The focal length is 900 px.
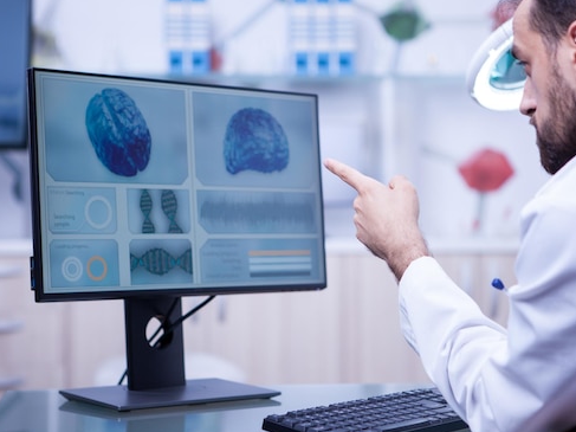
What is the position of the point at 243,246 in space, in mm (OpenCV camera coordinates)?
(-72, 49, 1439)

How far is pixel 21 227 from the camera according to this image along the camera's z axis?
3482 millimetres

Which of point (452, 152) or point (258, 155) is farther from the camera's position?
point (452, 152)

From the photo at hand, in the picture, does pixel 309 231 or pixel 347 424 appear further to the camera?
pixel 309 231

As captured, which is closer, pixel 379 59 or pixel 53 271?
pixel 53 271

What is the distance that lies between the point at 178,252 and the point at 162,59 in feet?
7.46

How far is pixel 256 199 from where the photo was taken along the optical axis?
146 centimetres

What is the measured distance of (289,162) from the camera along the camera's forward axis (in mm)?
1499

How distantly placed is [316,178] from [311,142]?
6 cm

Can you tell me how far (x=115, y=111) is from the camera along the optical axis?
1.35m

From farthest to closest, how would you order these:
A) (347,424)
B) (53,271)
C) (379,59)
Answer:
(379,59) > (53,271) > (347,424)

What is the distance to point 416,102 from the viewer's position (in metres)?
3.64

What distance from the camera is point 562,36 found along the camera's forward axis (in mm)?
1032

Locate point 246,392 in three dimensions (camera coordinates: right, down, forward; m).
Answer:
(-0.06, 0.27, 1.37)

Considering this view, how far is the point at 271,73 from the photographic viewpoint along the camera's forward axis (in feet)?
11.1

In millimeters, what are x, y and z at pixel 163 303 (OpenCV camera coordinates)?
(-193, 136, 1407)

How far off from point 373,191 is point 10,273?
2016 mm

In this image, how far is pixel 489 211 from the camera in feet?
11.8

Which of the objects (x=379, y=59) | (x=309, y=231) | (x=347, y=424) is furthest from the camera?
(x=379, y=59)

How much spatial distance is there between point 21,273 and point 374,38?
1.65 metres

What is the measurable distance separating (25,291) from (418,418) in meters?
2.10

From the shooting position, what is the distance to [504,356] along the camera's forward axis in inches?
35.5

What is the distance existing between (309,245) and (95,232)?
369 mm
